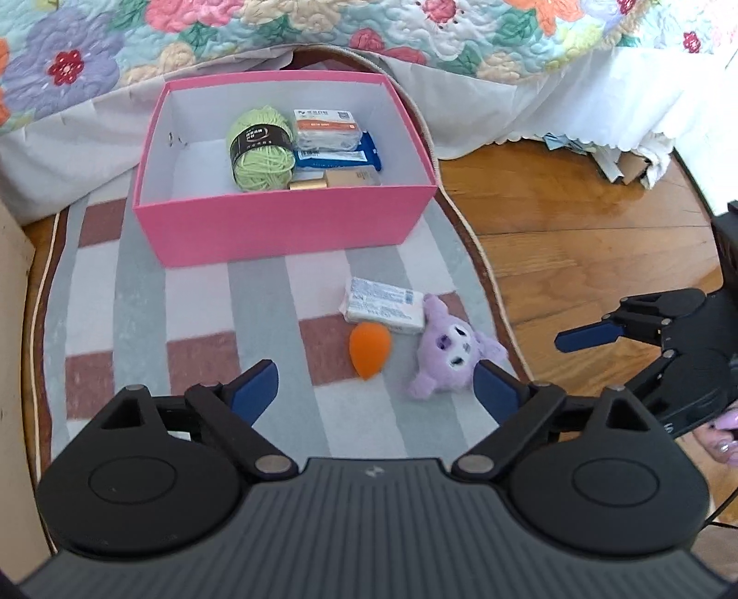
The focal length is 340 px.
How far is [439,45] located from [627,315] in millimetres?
370

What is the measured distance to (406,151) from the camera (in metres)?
0.371

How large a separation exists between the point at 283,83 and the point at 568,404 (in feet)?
1.417

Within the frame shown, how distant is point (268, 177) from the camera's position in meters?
0.348

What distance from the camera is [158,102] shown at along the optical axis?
0.286 m

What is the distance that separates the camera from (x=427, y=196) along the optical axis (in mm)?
329

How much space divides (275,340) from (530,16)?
48.1cm

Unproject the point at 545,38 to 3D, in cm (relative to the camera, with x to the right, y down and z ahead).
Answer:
(22.8, -32.3, 32.1)

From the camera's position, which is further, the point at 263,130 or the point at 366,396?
the point at 263,130

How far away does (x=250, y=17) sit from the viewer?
29.5 centimetres

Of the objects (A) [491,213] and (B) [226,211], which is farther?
(A) [491,213]

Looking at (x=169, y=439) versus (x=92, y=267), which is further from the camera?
(x=92, y=267)

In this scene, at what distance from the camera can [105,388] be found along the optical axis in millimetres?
247

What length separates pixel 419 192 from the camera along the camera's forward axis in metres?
0.319

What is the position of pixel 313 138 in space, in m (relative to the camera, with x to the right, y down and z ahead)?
(-0.072, -0.180, 0.397)

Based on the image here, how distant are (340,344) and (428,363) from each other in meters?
0.087

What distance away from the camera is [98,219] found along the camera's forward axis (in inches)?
12.81

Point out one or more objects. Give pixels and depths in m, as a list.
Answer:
- pink box (286, 221): 0.309 m
- purple plush toy (449, 355): 0.314 m
- orange sponge (369, 349): 0.307 m
- striped rug (138, 322): 0.288 m
- small tan box (352, 177): 0.391 m
- white tissue pack (385, 306): 0.341 m
